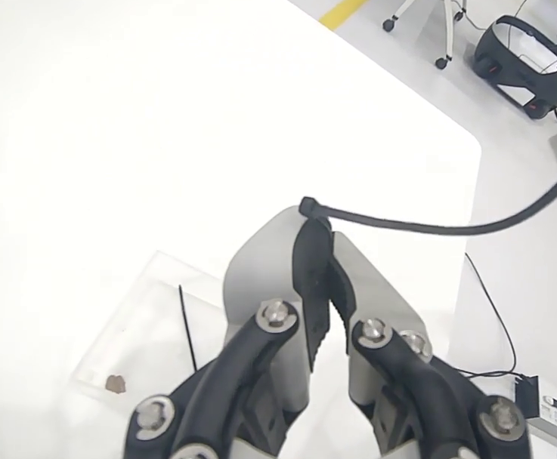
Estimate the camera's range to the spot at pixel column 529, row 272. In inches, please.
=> About 60.1 in from the camera.
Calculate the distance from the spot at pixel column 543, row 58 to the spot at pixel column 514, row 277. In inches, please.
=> I get 59.1 in.
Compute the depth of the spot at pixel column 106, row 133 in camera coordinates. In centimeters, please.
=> That's 34.7 cm.
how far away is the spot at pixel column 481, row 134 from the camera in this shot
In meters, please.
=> 1.941 m, roughly.
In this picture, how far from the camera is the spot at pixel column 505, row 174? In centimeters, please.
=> 182.8 cm or so.
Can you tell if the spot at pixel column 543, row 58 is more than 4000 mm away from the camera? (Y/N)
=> N
